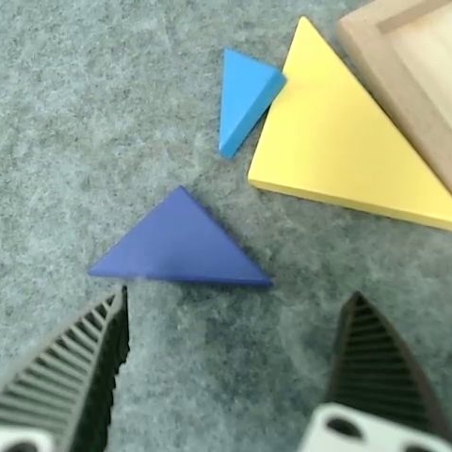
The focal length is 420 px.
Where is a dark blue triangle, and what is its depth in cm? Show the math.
Pixel: (177, 244)
Opposite edges: (180, 281), (185, 189)
Span in pixels = sqrt((185 - 180)^2 + (281 - 189)^2) = 92 px
True span ≈ 3.3 cm
Distance from the camera = focal length * true span / span in pixels = 420 * 3.3 / 92 = 15.1 cm
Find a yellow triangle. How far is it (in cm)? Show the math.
Pixel: (330, 148)
Opposite edges: (297, 195), (389, 120)
Span in pixels = sqrt((389 - 297)^2 + (195 - 120)^2) = 119 px
True span ≈ 3.8 cm
Distance from the camera = focal length * true span / span in pixels = 420 * 3.8 / 119 = 13.4 cm
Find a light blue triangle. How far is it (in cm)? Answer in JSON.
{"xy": [252, 84], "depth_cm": 15.7}
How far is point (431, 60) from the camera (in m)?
0.15
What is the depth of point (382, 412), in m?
0.08
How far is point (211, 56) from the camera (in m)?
0.18
